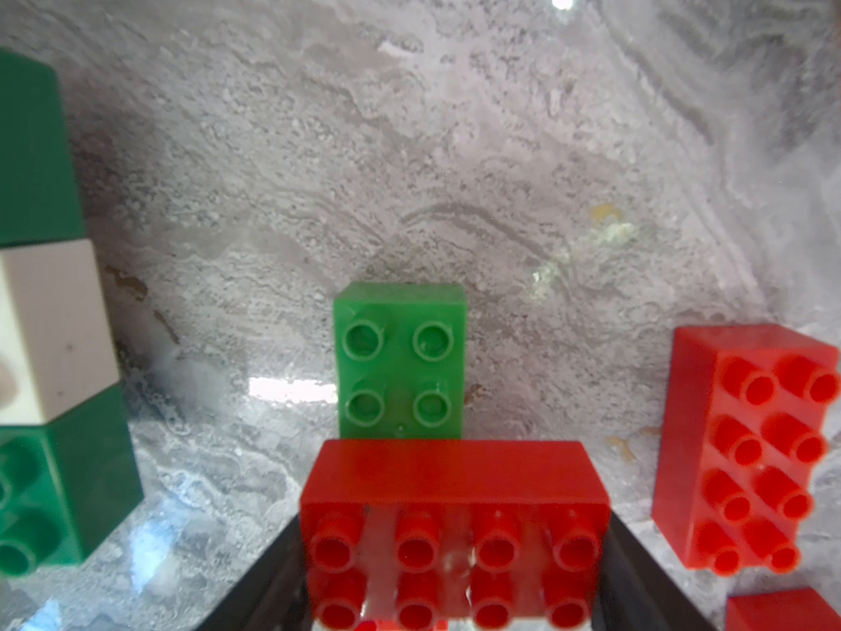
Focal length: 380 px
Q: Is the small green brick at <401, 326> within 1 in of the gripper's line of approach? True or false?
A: false
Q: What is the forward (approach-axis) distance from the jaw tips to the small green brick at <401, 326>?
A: 16 mm
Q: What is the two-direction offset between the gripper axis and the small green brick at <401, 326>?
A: left: 12 mm / up: 44 mm
